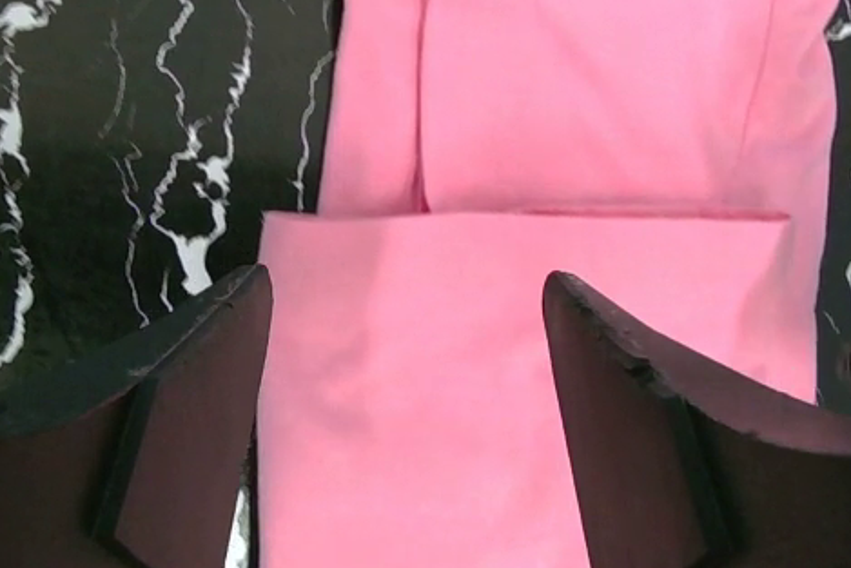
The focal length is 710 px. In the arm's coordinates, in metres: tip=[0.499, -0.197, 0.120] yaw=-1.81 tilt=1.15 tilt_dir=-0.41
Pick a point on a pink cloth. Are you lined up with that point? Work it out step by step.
Pink cloth: pixel (585, 82)
Going straight down, the gripper lands at: (310, 325)
Gap right in the picture ~ 0.111 m
Gap up in the picture ~ 0.103 m
Picture right, in the arm's axes = (cos(yaw), sin(yaw)) = (cos(-1.81), sin(-1.81)) = (-0.237, -0.972)
Picture up, in the arm's axes = (-sin(yaw), cos(yaw)) = (0.972, -0.237)
Move = gap right * picture right + gap up * picture up = 0.111 * (-0.237, -0.972) + 0.103 * (0.972, -0.237) = (0.074, -0.132) m
New position = tip + move = (0.499, -0.197) + (0.074, -0.132) = (0.573, -0.329) m
Length of the move = sqrt(0.074**2 + (-0.132)**2) = 0.151 m
Lined up (within 0.02 m)? 0.151 >= 0.02, so no
